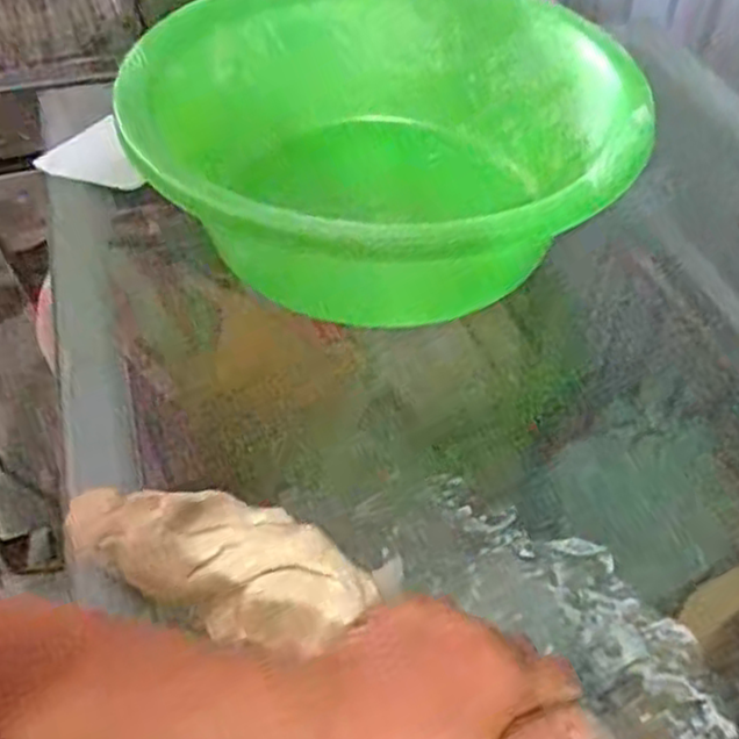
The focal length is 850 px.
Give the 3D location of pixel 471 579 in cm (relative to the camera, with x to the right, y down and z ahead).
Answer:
(5.8, 11.9, 49.0)

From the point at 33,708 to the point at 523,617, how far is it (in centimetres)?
25.9

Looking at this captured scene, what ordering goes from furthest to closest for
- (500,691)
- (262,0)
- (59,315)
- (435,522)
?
(59,315) → (262,0) → (435,522) → (500,691)

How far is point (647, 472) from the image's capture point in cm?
113.6

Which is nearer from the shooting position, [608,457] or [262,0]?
[262,0]

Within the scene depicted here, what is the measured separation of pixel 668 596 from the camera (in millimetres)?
1058

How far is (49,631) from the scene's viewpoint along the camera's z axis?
0.338m

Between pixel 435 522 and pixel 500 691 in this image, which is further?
pixel 435 522

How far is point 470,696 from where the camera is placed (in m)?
0.366

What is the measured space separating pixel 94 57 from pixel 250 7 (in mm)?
264

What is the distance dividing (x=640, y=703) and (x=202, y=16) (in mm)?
586

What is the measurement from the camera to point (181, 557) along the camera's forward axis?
1.439 feet

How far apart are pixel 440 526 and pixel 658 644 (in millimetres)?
133

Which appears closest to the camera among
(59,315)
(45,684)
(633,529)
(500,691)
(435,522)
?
(45,684)

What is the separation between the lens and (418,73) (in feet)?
2.579

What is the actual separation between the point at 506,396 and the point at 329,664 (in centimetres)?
104.0

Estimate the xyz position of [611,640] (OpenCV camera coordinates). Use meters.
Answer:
(0.131, 0.146, 0.466)

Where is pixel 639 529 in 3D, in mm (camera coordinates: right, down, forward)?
(351, 207, 1112)

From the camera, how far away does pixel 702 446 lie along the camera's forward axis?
110.6 centimetres

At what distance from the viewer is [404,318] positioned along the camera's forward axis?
0.608 metres

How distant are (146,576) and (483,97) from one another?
0.543m

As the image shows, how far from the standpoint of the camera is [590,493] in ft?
3.825

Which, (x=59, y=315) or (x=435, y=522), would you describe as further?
(x=59, y=315)
